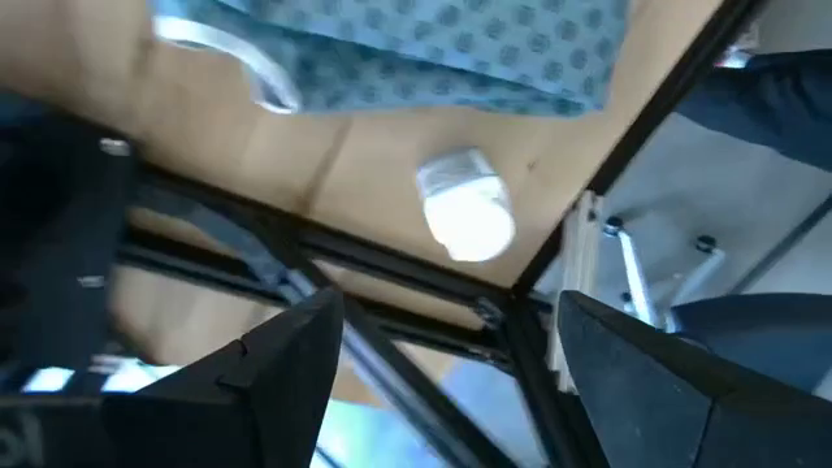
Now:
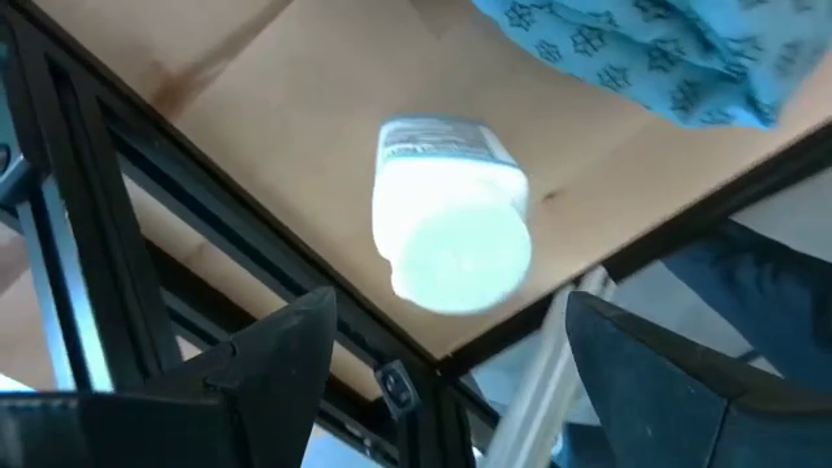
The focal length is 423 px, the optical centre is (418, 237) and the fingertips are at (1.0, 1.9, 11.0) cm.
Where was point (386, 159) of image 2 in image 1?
[427, 196]
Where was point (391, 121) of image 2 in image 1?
[422, 167]
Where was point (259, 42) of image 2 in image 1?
[340, 158]
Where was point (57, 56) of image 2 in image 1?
[258, 214]
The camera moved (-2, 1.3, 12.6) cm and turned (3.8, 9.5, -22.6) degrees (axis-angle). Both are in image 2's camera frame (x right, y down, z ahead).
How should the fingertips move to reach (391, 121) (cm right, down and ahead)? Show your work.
In image 1: (422, 167)
Lens distortion: small
Corrected for the turn = (422, 167) rotated by (-3.8, -9.5, 22.6) degrees = (375, 188)
Shift in y = 188 - 121 = 67 px
Pixels from centre = 188 - 237 = -49 px
Depth = (focal length · move down - pixels from centre · move ahead) / shift = (423 · 1.3 - (-49) · 12.6) / 67 = (549.9 - (-617.4)) / 67 = 1167.3 / 67 = 17.4 cm
Right of the camera = (x - centre x) · depth / focal length = (391 - 418) · 17.4 / 423 = -1.1 cm
Down from the camera = (y - centre y) · depth / focal length = (121 - 237) · 17.4 / 423 = -4.8 cm
Offset = (right, down, depth) - fingertips = (-1.1, -4.8, 17.4) - (1.0, 1.9, 11.0) = (-2.1, -6.7, 6.4) cm
If I closed now, would that point be between the fingertips? no
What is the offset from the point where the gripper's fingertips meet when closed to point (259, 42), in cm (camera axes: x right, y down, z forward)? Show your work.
In image 1: (340, 158)
Lens distortion: small
Corrected for the turn = (340, 158) rotated by (-3.8, -9.5, 22.6) degrees = (300, 145)
Shift in y = 145 - 42 = 103 px
Pixels from centre = 145 - 237 = -92 px
Depth = (focal length · move down - pixels from centre · move ahead) / shift = (423 · 1.3 - (-92) · 12.6) / 103 = (549.9 - (-1159.2)) / 103 = 1709.1 / 103 = 16.6 cm
Right of the camera ≈ -6.3 cm
Down from the camera ≈ -7.8 cm
Offset = (right, down, depth) - fingertips = (-6.3, -7.8, 16.6) - (1.0, 1.9, 11.0) = (-7.3, -9.7, 5.6) cm
If I closed now, would that point be between the fingertips? no
